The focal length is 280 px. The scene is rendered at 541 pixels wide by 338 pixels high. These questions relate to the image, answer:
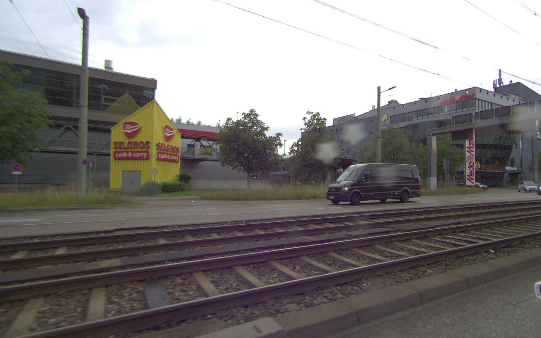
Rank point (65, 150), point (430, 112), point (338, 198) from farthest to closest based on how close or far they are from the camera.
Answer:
point (430, 112)
point (65, 150)
point (338, 198)

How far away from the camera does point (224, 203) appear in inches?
677

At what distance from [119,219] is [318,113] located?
22814 millimetres

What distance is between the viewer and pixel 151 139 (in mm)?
28496

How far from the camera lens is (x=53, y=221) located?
945 centimetres

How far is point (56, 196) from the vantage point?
54.5 feet

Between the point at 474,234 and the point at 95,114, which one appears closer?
the point at 474,234

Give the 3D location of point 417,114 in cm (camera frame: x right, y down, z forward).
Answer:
(3758, -1326, 7201)

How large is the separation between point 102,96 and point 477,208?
42542 mm

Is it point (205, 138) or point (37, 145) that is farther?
point (205, 138)

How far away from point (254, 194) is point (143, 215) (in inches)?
503

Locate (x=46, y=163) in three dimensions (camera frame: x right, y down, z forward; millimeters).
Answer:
(-30244, -672, 38563)

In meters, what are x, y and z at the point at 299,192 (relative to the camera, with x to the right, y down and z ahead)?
(2.37, 1.86, 23.52)

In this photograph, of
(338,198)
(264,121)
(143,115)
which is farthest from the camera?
(143,115)

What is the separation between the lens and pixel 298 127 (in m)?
30.5

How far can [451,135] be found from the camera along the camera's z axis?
32.1m

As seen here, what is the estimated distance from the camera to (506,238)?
6.42m

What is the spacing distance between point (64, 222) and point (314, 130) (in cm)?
2180

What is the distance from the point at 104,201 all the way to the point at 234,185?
19028 millimetres

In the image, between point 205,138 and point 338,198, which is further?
point 205,138

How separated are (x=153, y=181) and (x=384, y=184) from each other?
20542 mm

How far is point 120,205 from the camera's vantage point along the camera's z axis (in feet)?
54.7

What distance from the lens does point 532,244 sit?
603 centimetres
